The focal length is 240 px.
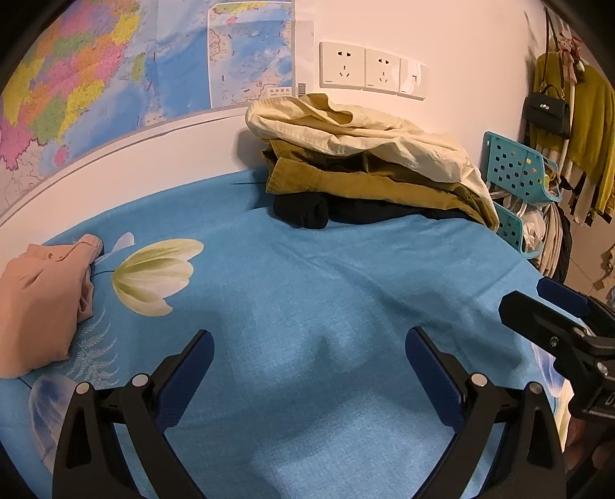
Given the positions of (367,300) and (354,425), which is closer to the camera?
(354,425)

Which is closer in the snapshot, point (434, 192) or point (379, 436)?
point (379, 436)

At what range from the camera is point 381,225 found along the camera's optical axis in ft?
1.007

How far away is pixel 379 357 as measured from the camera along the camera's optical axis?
171mm

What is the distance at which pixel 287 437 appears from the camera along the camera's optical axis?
126 millimetres

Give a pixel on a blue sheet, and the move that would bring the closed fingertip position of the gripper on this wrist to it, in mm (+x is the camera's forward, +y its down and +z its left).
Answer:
(307, 276), offset (108, -23, 0)

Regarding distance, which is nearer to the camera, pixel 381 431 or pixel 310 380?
pixel 381 431

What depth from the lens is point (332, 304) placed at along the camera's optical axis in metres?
0.213

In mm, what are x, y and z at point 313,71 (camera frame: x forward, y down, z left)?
(290, -318, -9)

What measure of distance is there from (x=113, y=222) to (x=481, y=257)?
57.4 centimetres

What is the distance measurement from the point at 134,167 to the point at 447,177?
469mm

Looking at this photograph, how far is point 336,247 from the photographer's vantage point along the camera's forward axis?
0.275 metres

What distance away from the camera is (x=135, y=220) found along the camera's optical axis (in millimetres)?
311

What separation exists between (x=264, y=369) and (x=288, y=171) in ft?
0.696

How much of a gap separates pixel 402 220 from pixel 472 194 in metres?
0.135

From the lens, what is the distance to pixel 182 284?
9.05 inches

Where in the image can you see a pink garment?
[37, 297]

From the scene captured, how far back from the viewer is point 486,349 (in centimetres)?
16.3

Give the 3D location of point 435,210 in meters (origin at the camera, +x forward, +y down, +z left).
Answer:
(0.321, -0.085, -0.199)

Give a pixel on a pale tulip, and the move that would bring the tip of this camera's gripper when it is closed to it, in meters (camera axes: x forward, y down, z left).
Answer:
(155, 275), offset (0.108, -0.024, 0.181)
